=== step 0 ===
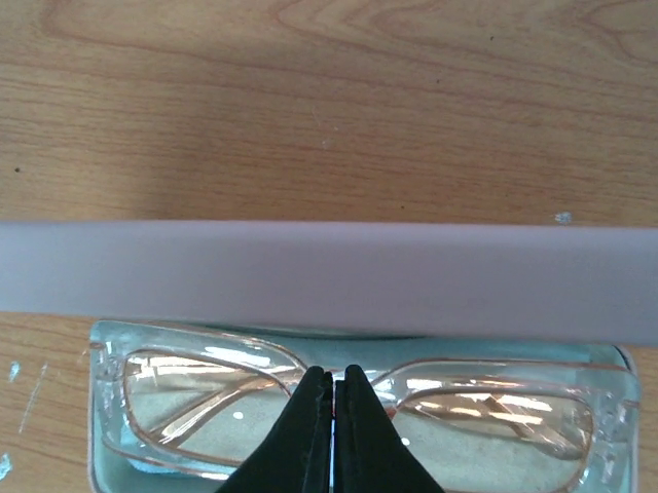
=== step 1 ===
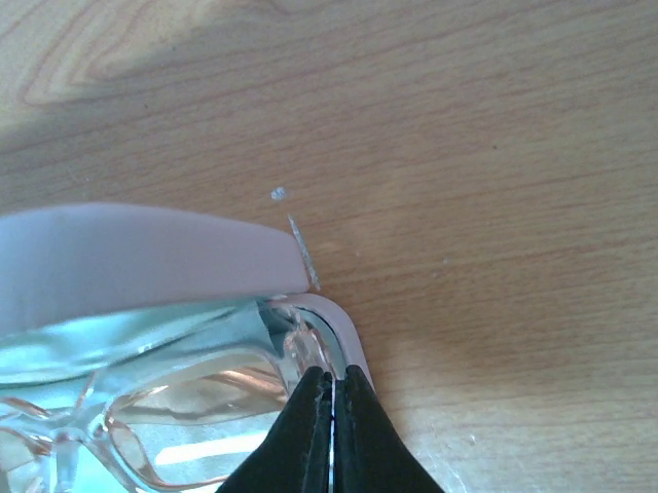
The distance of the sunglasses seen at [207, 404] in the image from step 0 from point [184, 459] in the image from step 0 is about 2 cm.
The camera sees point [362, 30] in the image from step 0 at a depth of 14 cm.
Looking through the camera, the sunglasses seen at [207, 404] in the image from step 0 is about 13 cm away.
